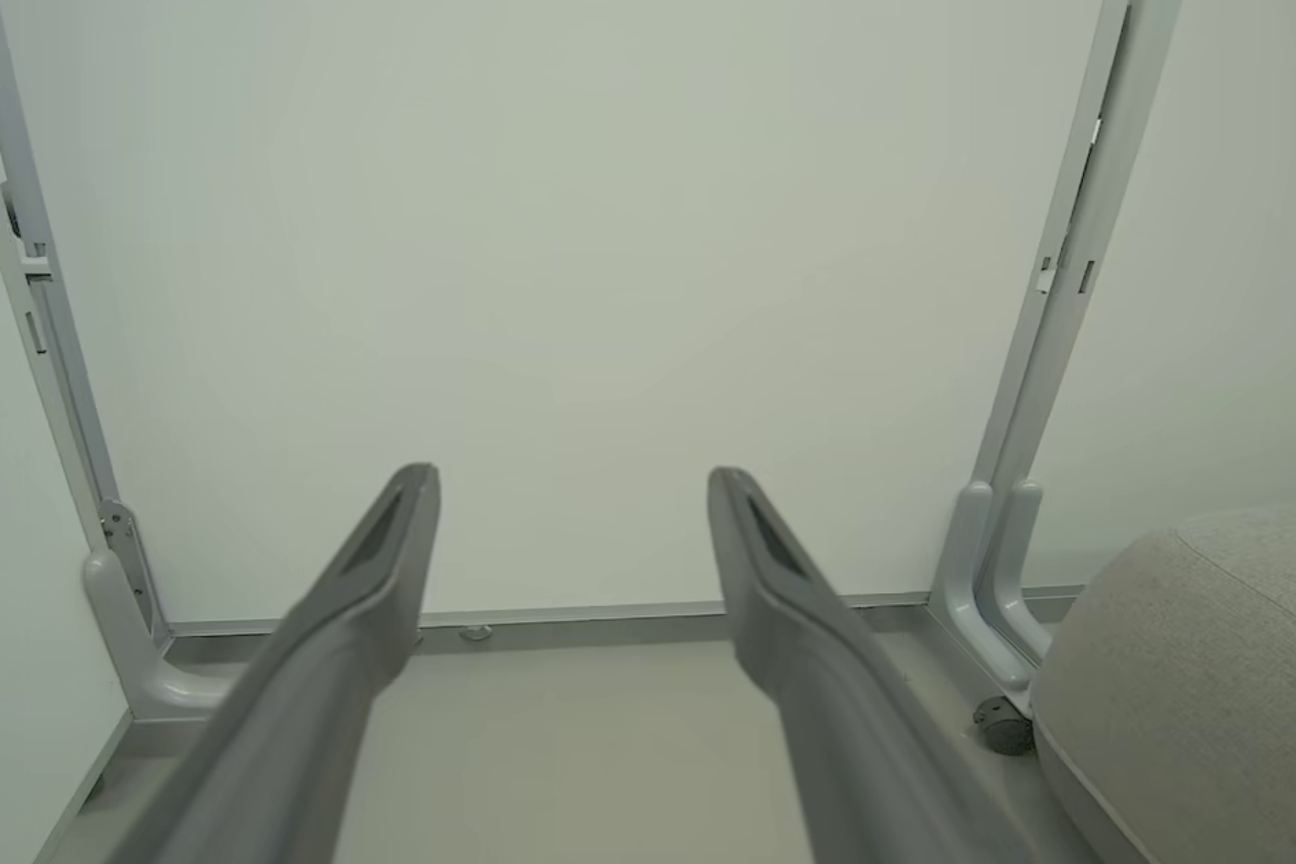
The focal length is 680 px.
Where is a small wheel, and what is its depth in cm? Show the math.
Pixel: (1008, 728)
Endpoints: (980, 704), (1027, 751)
Span in the image = sqrt((1027 - 980)^2 + (751 - 704)^2) = 66 px
Actual span: about 6.8 cm
Depth = focal length * actual span / span in the image = 680 * 6.8 / 66 = 70.1 cm
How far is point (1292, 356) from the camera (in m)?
0.751
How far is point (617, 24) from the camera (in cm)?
55.1
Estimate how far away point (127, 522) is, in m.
0.695
